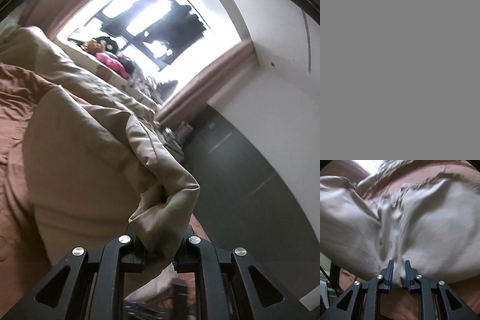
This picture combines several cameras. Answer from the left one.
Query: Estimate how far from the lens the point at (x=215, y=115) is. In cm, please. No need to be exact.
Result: About 189 cm.
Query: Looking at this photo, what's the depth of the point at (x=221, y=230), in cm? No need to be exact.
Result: About 142 cm.
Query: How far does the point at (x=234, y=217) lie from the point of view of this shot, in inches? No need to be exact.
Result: About 55 in.
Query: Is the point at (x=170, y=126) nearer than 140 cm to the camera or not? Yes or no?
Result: No.
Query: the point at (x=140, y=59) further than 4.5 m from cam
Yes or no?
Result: No.
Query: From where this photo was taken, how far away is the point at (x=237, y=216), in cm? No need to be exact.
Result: About 137 cm.
